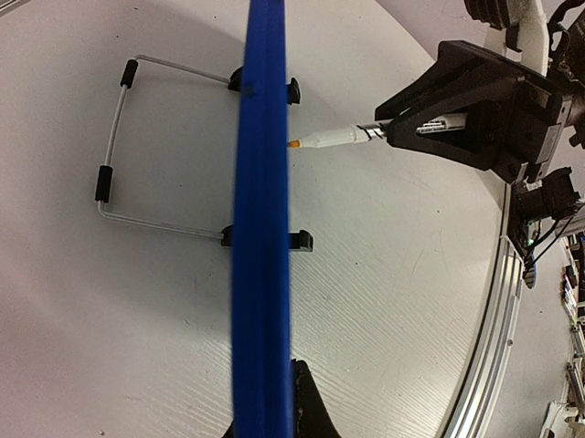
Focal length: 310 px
What's the as-the-crow-flies distance from pixel <182, 260> to pixel <487, 109>?
A: 38.2 centimeters
B: 23.0 centimeters
C: 63.5 centimeters
Answer: B: 23.0 centimeters
Tell me how far into the scene pixel <487, 109> sits, measured from the camera.
A: 15.0 centimeters
B: 25.9 centimeters
Answer: A: 15.0 centimeters
Distance of pixel <365, 36> from the lens?
A: 44.3 centimeters
B: 21.7 centimeters
C: 10.6 centimeters
Answer: A: 44.3 centimeters
From the camera, how far is pixel <547, 232>?
A: 48.7 centimeters
B: 71.1 centimeters
Answer: A: 48.7 centimeters
Does the camera see pixel <215, 419> from a shorter distance than pixel <338, 80>?
A: No
B: Yes
Answer: B: Yes
Compare the depth of pixel <182, 260> and pixel <396, 221>. Which is farther?
A: pixel <182, 260>
B: pixel <396, 221>
Answer: B: pixel <396, 221>
